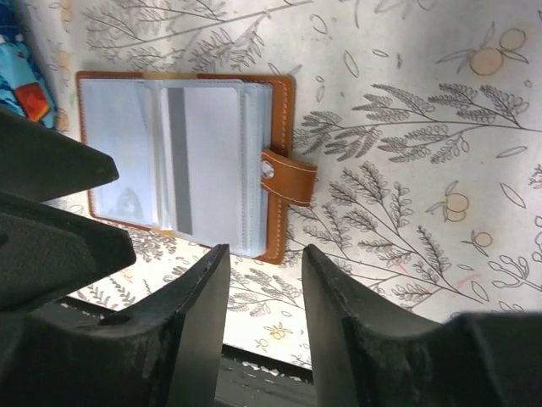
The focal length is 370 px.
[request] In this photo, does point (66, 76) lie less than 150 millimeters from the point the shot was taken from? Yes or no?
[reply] No
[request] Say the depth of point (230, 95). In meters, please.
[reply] 0.187 meters
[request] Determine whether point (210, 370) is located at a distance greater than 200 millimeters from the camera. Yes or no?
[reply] No
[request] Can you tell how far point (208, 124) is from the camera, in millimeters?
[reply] 197 millimeters
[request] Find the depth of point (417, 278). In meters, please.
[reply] 0.185 meters
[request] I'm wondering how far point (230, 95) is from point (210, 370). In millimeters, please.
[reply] 134 millimeters
